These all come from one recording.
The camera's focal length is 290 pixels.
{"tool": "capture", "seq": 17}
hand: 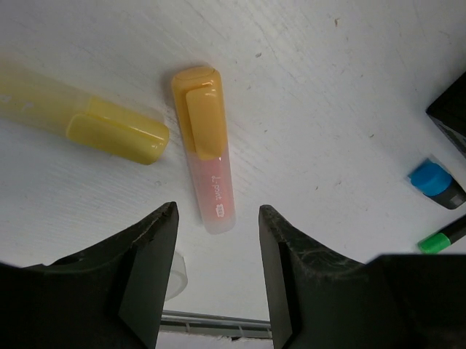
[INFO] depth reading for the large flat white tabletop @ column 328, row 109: 0.177m
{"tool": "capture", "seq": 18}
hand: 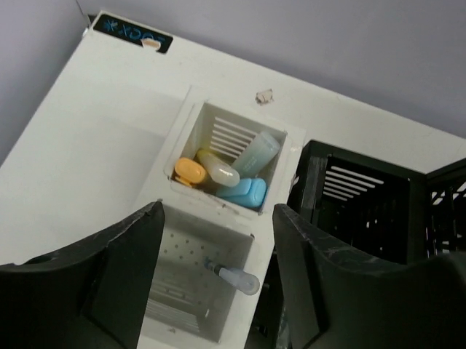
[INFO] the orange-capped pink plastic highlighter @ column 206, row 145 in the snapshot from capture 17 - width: 0.024m
